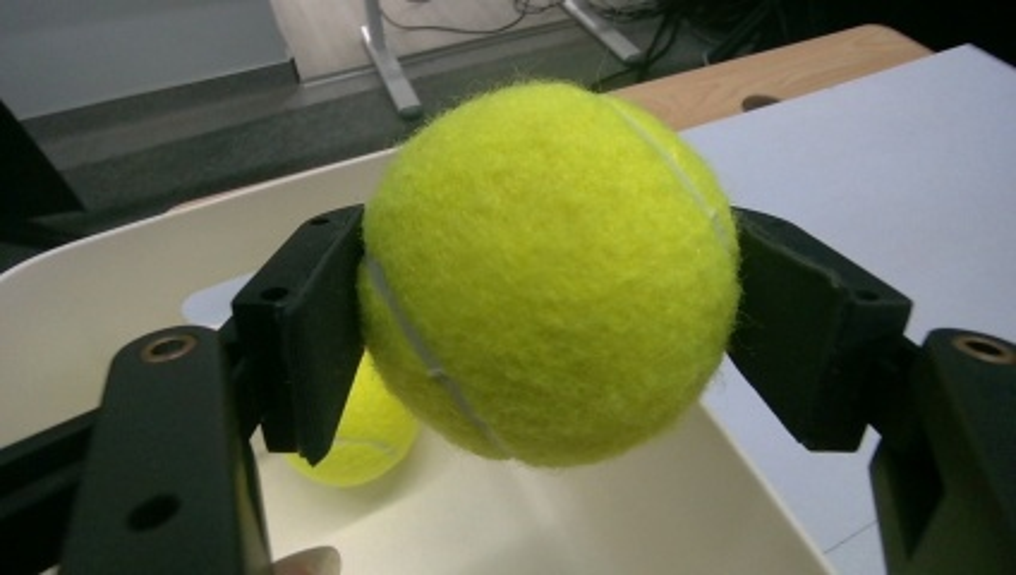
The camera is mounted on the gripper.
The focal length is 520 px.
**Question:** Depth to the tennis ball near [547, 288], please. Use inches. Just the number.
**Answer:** 3.1

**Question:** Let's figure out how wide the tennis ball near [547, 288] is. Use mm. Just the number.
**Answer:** 68

